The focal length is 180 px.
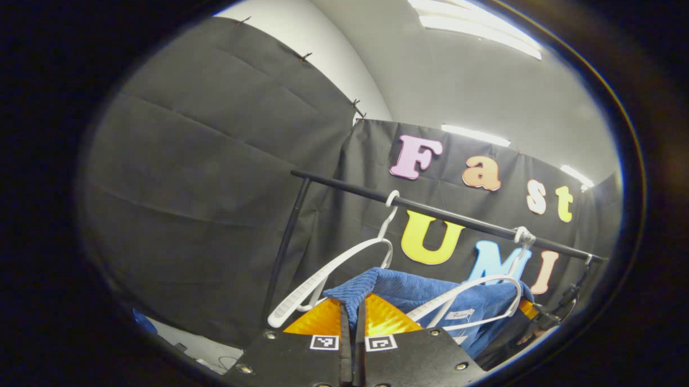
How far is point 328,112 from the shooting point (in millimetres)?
1101

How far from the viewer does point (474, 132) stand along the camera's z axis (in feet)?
8.442

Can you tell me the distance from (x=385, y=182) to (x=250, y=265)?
3.045ft

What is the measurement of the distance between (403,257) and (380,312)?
2.847 ft

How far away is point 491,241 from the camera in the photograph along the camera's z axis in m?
0.657

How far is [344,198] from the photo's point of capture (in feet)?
3.265

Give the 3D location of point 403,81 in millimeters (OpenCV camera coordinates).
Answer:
(1070, -2366, 2593)

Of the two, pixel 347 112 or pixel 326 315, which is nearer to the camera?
pixel 326 315

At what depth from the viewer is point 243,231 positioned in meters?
0.699

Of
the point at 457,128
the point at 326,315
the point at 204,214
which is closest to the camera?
the point at 326,315

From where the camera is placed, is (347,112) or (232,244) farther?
(347,112)

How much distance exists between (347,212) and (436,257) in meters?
0.554

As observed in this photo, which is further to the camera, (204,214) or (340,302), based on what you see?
(204,214)

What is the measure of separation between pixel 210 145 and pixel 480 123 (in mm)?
3671

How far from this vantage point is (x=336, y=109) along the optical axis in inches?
45.25

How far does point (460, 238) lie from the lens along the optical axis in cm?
75.7

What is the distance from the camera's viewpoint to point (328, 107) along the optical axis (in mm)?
1095

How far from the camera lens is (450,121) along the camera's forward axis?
283.1 cm

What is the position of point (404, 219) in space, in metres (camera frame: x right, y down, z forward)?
(0.326, 0.163, 0.929)

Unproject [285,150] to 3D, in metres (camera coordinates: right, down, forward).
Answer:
(-0.307, -0.256, 0.869)

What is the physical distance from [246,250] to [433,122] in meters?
3.968

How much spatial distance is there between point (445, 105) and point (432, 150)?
2521 mm

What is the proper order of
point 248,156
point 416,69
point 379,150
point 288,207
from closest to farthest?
1. point 248,156
2. point 288,207
3. point 379,150
4. point 416,69
